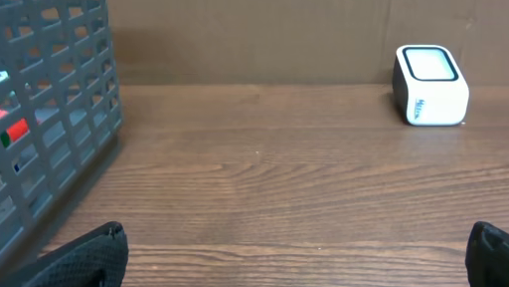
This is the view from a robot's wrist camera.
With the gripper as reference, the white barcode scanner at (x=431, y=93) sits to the right.
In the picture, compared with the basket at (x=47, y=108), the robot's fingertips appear lower.
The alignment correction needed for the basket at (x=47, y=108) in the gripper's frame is 21.2 centimeters to the left and 3.6 centimeters down.
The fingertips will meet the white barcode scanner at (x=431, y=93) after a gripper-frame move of 19.9 centimeters to the right, 8.9 centimeters down and 36.4 centimeters forward.
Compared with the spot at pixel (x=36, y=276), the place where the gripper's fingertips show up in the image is higher.
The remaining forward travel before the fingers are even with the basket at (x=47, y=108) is 18.4 centimeters.
